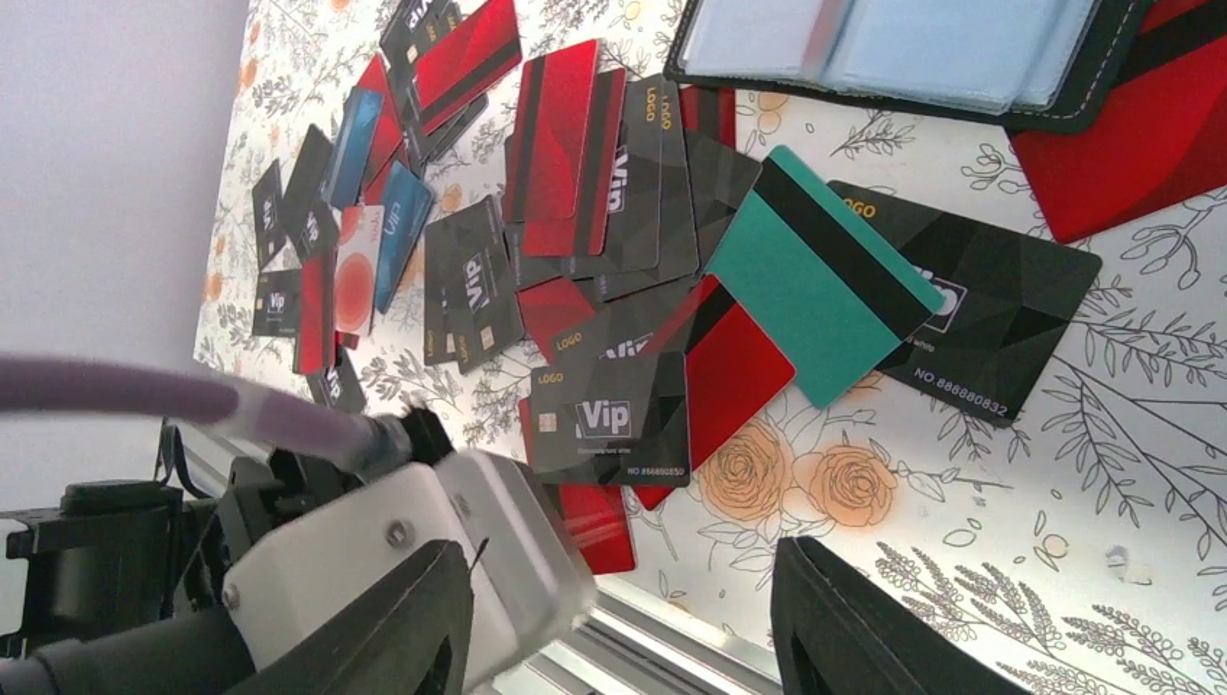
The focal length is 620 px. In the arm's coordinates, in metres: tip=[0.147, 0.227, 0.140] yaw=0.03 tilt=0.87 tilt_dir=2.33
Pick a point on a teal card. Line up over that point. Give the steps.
Teal card: at (819, 278)
Spot straight below the gripper: (893, 510)
Error right in the image ≈ -0.018 m
Error up in the image ≈ 0.078 m
Image right, in the arm's axes = (cos(yaw), sin(yaw)) = (cos(0.03), sin(0.03)) = (1.000, 0.030)
Image up, in the arm's axes = (-sin(yaw), cos(yaw)) = (-0.030, 1.000)
Move = error right · image right + error up · image up = -0.018 · (1.000, 0.030) + 0.078 · (-0.030, 1.000) = (-0.020, 0.077) m
Goal = tip + move = (0.147, 0.227) + (-0.020, 0.077) = (0.127, 0.304) m
Length of the move = √((-0.020)² + 0.077²) = 0.080 m
Lined up already (within 0.02 m)? 0.080 ≥ 0.02, so no
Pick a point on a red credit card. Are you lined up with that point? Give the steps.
Red credit card: at (709, 332)
Spot straight below the gripper: (893, 510)
Error right in the image ≈ -0.063 m
Error up in the image ≈ 0.065 m
Image right, in the arm's axes = (cos(yaw), sin(yaw)) = (cos(0.03), sin(0.03)) = (1.000, 0.030)
Image up, in the arm's axes = (-sin(yaw), cos(yaw)) = (-0.030, 1.000)
Move = error right · image right + error up · image up = -0.063 · (1.000, 0.030) + 0.065 · (-0.030, 1.000) = (-0.065, 0.063) m
Goal = tip + move = (0.147, 0.227) + (-0.065, 0.063) = (0.082, 0.290) m
Length of the move = √((-0.065)² + 0.063²) = 0.091 m
Lined up (within 0.02 m)? 0.091 ≥ 0.02, so no
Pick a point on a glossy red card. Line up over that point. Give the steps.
Glossy red card: at (560, 73)
Spot straight below the gripper: (893, 510)
Error right in the image ≈ -0.139 m
Error up in the image ≈ 0.204 m
Image right, in the arm's axes = (cos(yaw), sin(yaw)) = (cos(0.03), sin(0.03)) = (1.000, 0.030)
Image up, in the arm's axes = (-sin(yaw), cos(yaw)) = (-0.030, 1.000)
Move = error right · image right + error up · image up = -0.139 · (1.000, 0.030) + 0.204 · (-0.030, 1.000) = (-0.145, 0.200) m
Goal = tip + move = (0.147, 0.227) + (-0.145, 0.200) = (0.002, 0.427) m
Length of the move = √((-0.145)² + 0.200²) = 0.247 m
Lined up already (within 0.02 m)? 0.247 ≥ 0.02, so no
